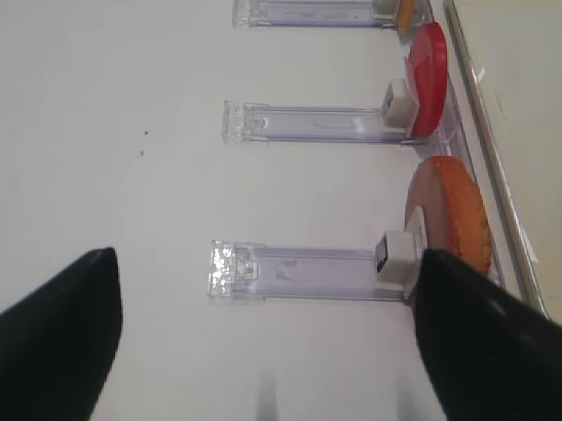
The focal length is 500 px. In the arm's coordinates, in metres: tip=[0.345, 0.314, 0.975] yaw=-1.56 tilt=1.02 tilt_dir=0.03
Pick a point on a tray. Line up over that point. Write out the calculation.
Tray: pixel (522, 30)
Where the gripper would land: (277, 417)
Error right in the image ≈ 0.224 m
Error up in the image ≈ 0.300 m
Image right, in the arm's axes = (cos(yaw), sin(yaw)) = (cos(-1.56), sin(-1.56)) = (0.011, -1.000)
Image up, in the arm's axes = (-sin(yaw), cos(yaw)) = (1.000, 0.011)
Move = error right × image right + error up × image up = 0.224 × (0.011, -1.000) + 0.300 × (1.000, 0.011) = (0.302, -0.221) m
Goal = tip + move = (0.345, 0.314) + (0.302, -0.221) = (0.647, 0.093) m
Length of the move = √(0.302² + (-0.221)²) = 0.374 m
Lined up already (within 0.02 m)? 0.374 ≥ 0.02, so no
